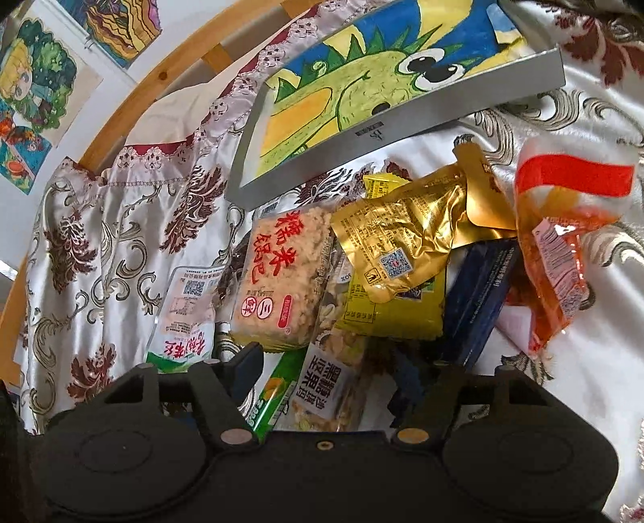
Prompt: what is distance of point (527, 400) to the camera
A: 68 mm B: 134 mm C: 265 mm D: 522 mm
Response: A: 68 mm

Prompt: Camera distance of point (557, 104)?
A: 88 mm B: 164 mm
Response: B: 164 mm

Prompt: Please determine how far apart point (382, 151) and point (480, 316) are.
A: 155 mm B: 305 mm
Response: A: 155 mm

Prompt: From where this photo was taken, how far away is point (362, 55)?
A: 1175 mm B: 484 mm C: 755 mm D: 311 mm
Response: D: 311 mm

Prompt: What's the depth of point (480, 316) in this frame?
A: 32 mm B: 67 mm C: 283 mm D: 137 mm
Response: D: 137 mm

Prompt: How much more distant than point (447, 195) is point (382, 151)?
A: 124 mm B: 79 mm
Response: B: 79 mm

Prompt: how far is it point (557, 104) to point (362, 55)
A: 823 mm B: 1485 mm C: 252 mm D: 456 mm
Response: C: 252 mm

Prompt: Estimate the camera's range to point (538, 442).
A: 45 mm B: 77 mm
Response: A: 45 mm

